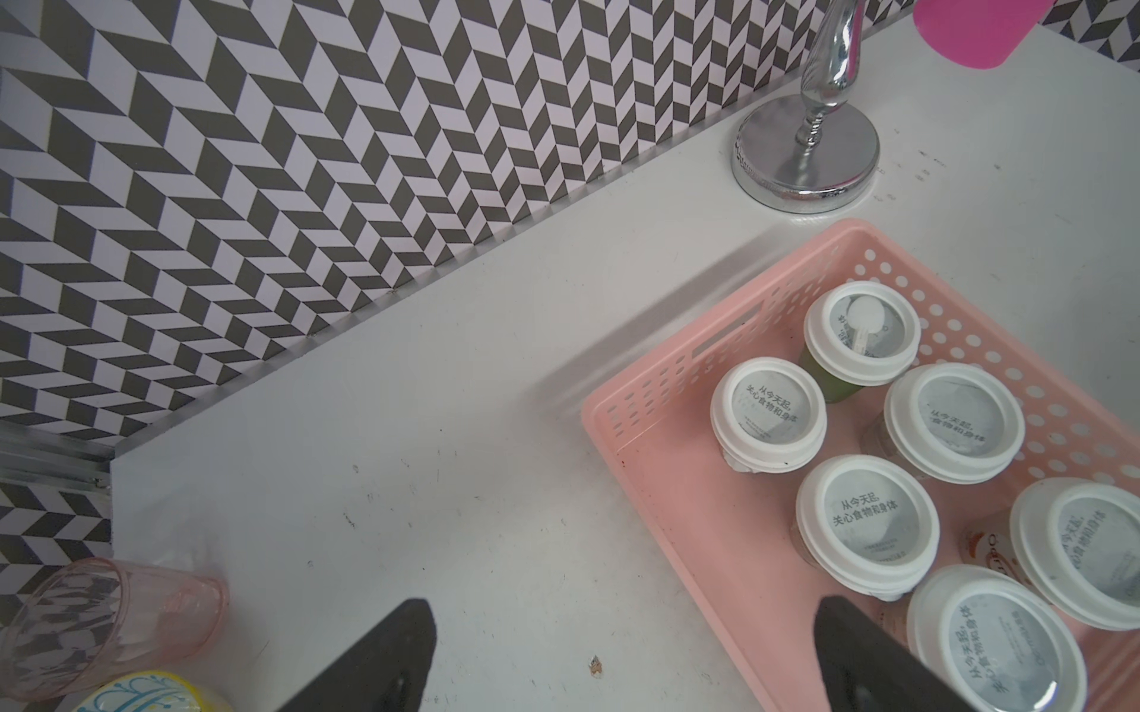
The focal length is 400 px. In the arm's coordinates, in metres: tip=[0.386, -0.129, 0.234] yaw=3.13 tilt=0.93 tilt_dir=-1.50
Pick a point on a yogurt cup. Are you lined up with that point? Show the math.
Yogurt cup: pixel (1063, 542)
Spot straight below the gripper: (631, 592)
Error right in the image ~ 0.245 m
Error up in the image ~ 0.024 m
Image right, in the arm's axes = (cos(yaw), sin(yaw)) = (cos(3.13), sin(3.13)) = (-1.000, 0.012)
Image up, in the arm's axes = (-sin(yaw), cos(yaw)) = (-0.012, -1.000)
Move = error right * image right + error up * image up = 0.245 * (-1.000, 0.012) + 0.024 * (-0.012, -1.000) = (-0.245, -0.021) m
New position = tip + move = (0.386, -0.129) + (-0.245, -0.021) = (0.141, -0.150) m
Length of the move = sqrt((-0.245)**2 + (-0.021)**2) = 0.246 m
Lined up (within 0.02 m)? 0.246 >= 0.02, so no
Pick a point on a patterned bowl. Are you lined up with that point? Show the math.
Patterned bowl: pixel (148, 690)
Spot straight below the gripper: (631, 592)
Error right in the image ~ -0.285 m
Error up in the image ~ -0.048 m
Image right, in the arm's axes = (cos(yaw), sin(yaw)) = (cos(3.13), sin(3.13)) = (-1.000, 0.012)
Image up, in the arm's axes = (-sin(yaw), cos(yaw)) = (-0.012, -1.000)
Move = error right * image right + error up * image up = -0.285 * (-1.000, 0.012) + (-0.048) * (-0.012, -1.000) = (0.286, 0.045) m
New position = tip + move = (0.386, -0.129) + (0.286, 0.045) = (0.672, -0.084) m
Length of the move = sqrt(0.286**2 + 0.045**2) = 0.290 m
Lined up (within 0.02 m)? 0.290 >= 0.02, so no
